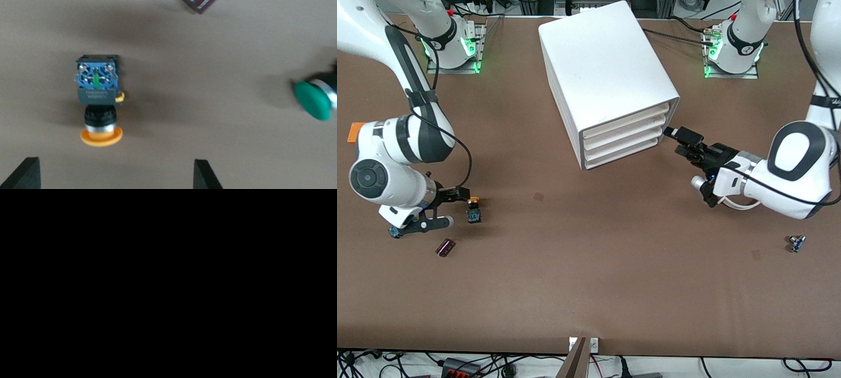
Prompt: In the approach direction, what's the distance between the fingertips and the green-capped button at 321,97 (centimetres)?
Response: 5.7

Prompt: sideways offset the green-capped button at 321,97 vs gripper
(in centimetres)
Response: right: 16.7

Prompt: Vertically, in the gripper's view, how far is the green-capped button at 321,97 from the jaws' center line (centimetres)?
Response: up: 3.0

